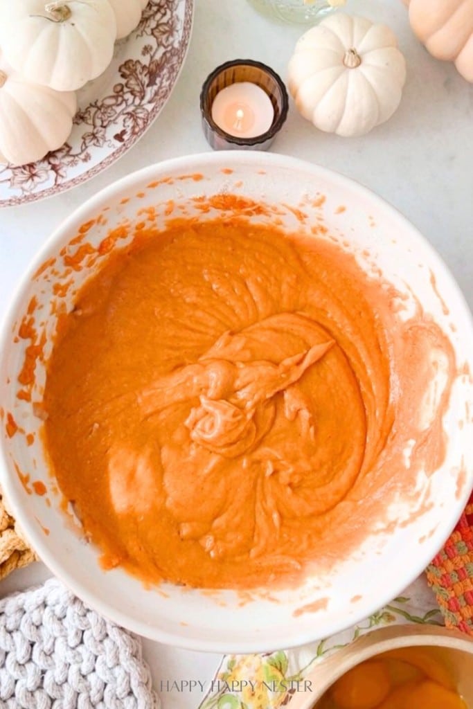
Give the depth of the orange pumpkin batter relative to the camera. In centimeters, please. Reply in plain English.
76.9 cm, roughly.
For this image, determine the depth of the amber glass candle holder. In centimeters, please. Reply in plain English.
Depth: 78.0 cm.
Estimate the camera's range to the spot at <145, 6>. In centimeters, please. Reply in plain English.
Depth: 77.1 cm.
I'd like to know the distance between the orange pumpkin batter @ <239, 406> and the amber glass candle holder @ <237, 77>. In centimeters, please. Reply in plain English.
20.8 cm or so.
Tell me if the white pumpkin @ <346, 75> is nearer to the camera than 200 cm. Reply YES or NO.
YES
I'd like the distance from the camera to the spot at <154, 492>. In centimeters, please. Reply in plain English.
Somewhere near 76.0 cm.
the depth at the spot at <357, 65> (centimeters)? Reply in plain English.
Close to 75.8 cm.
